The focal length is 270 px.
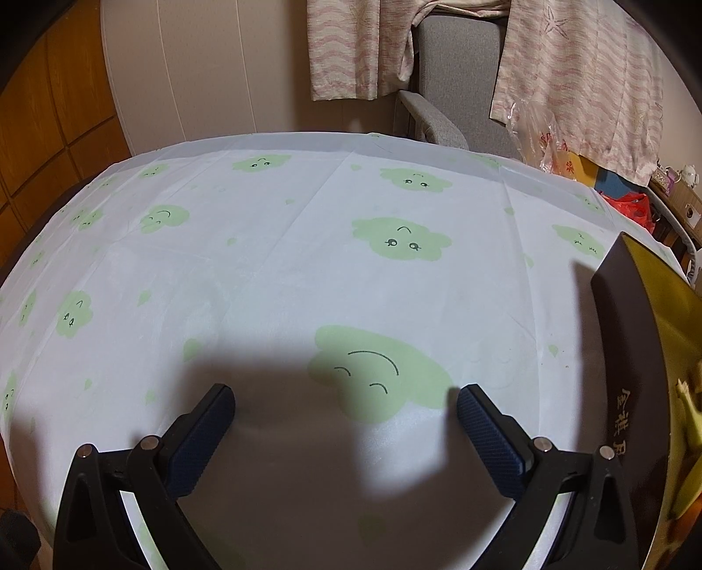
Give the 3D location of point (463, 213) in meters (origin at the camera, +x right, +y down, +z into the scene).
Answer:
(0.096, -0.075, 0.194)

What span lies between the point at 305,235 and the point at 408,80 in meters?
0.880

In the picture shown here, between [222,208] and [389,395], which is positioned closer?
[389,395]

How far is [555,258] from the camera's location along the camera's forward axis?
0.165m

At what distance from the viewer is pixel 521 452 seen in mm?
58

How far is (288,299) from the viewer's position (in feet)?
0.468

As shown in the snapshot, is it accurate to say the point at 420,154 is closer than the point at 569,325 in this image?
No

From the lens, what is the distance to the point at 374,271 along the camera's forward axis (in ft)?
0.507

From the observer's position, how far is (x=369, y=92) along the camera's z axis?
27.13 inches

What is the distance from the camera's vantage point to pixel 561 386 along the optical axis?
0.105 m

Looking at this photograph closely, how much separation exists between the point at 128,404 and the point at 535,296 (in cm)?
24.8

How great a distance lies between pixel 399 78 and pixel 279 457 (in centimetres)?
100.5

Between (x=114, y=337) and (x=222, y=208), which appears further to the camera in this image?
(x=222, y=208)

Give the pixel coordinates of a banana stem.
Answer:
(685,396)

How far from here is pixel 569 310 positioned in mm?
135

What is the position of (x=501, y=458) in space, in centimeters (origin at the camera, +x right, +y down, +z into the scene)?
(5.0, 4.9, 6.5)

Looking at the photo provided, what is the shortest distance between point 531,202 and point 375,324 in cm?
23.0

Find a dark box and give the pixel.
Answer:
[632,351]

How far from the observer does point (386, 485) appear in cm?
8.7
